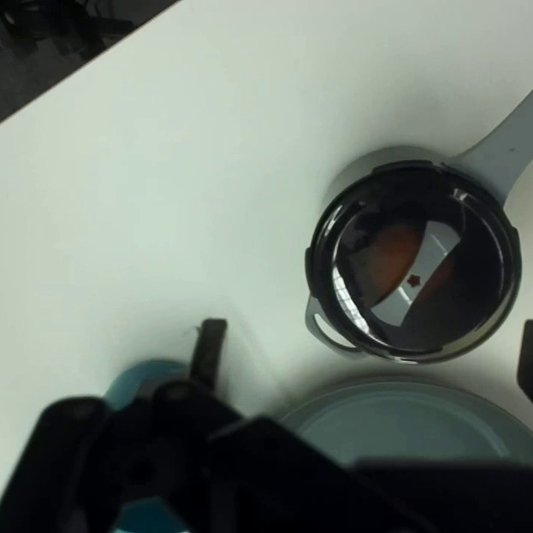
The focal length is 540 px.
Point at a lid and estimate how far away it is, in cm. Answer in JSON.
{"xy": [414, 256], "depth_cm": 30.4}
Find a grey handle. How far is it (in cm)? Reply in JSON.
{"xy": [351, 352], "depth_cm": 35.3}
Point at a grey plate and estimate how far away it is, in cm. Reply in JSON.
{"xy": [384, 419], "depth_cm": 44.0}
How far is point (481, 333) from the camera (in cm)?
31.0
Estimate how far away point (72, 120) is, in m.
0.390
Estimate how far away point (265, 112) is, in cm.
37.0
